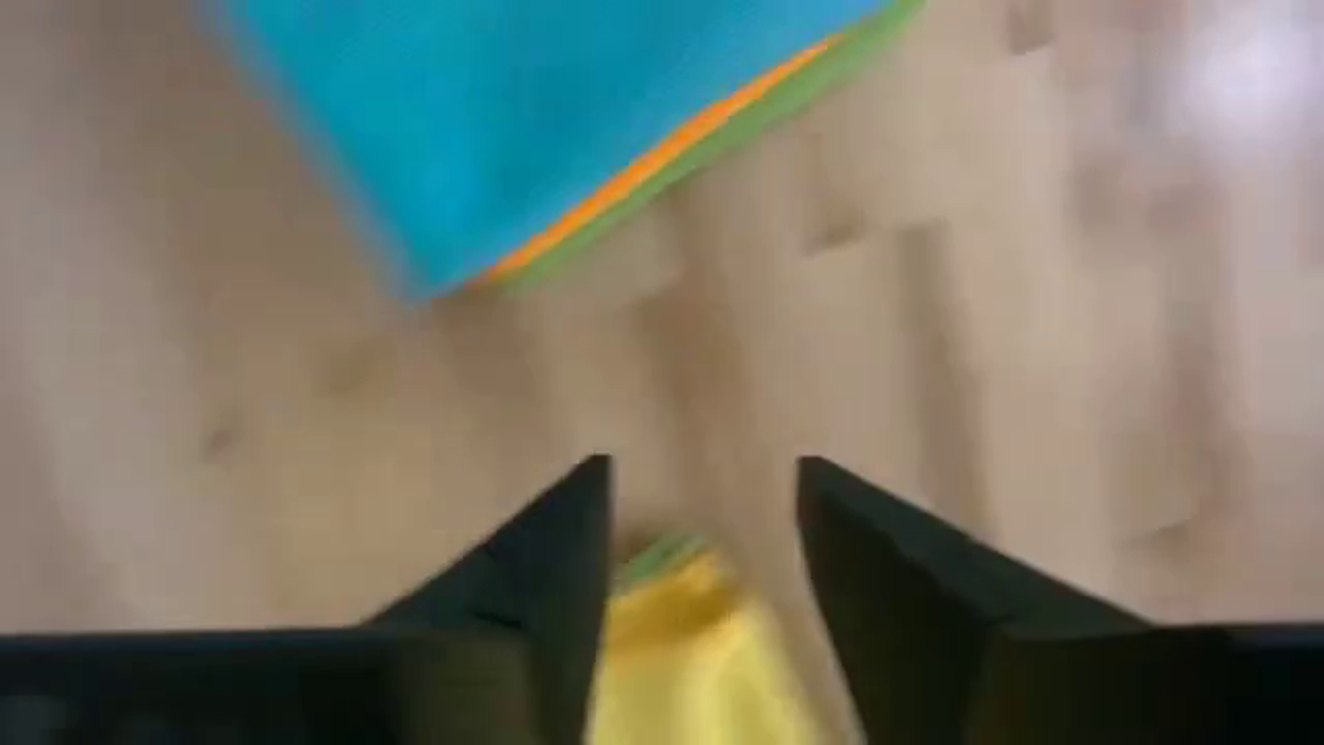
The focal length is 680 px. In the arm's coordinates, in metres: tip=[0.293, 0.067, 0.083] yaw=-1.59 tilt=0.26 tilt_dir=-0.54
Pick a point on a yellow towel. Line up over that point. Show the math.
Yellow towel: at (700, 563)
Spot straight below the gripper: (654, 391)
Gap right in the image ≈ 0.014 m
Gap up in the image ≈ -0.056 m
Image right, in the arm's axes = (cos(yaw), sin(yaw)) = (cos(-1.59), sin(-1.59)) = (-0.019, -1.000)
Image up, in the arm's axes = (-sin(yaw), cos(yaw)) = (1.000, -0.019)
Move = gap right × image right + gap up × image up = 0.014 × (-0.019, -1.000) + (-0.056) × (1.000, -0.019) = (-0.056, -0.013) m
Goal = tip + move = (0.293, 0.067) + (-0.056, -0.013) = (0.237, 0.054) m
Distance to move = √((-0.056)² + (-0.013)²) = 0.057 m
Already lined up (within 0.02 m)? 0.057 ≥ 0.02, so no
